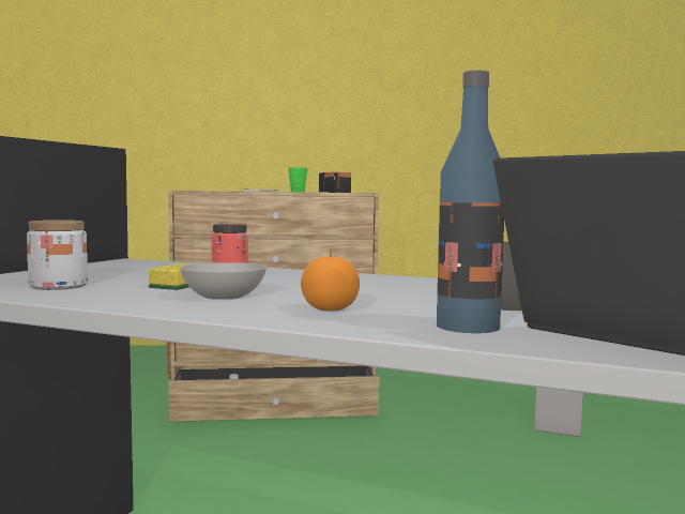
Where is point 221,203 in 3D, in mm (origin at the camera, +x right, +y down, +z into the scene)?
(-439, -191, 2261)

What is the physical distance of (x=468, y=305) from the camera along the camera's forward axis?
0.721 metres

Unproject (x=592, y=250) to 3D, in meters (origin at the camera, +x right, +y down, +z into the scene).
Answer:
(0.259, -0.007, 0.650)

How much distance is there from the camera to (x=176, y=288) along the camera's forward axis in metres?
1.017

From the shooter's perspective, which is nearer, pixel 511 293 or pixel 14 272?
pixel 511 293

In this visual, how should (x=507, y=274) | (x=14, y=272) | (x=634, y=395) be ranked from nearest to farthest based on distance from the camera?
(x=634, y=395), (x=507, y=274), (x=14, y=272)

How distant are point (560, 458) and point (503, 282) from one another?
1269mm

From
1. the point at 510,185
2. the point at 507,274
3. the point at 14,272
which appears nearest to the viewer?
the point at 510,185

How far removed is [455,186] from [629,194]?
190 millimetres

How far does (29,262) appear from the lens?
1.002m

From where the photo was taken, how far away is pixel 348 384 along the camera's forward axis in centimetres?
220.0

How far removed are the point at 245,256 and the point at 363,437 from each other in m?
1.051

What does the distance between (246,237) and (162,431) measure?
1.138 meters

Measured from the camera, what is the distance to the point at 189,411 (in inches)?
84.39

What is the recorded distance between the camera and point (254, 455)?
75.00 inches

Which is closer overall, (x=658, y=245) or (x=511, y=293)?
(x=658, y=245)

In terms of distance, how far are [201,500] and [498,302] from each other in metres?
1.191

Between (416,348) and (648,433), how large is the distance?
1822 mm

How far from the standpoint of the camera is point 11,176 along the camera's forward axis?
1.198 meters

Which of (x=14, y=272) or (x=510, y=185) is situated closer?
(x=510, y=185)

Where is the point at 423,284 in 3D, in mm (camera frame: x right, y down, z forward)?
(145, 49, 1122)

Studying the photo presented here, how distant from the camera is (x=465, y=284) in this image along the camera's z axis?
72.0 cm

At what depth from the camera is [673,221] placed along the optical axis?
57.8 centimetres
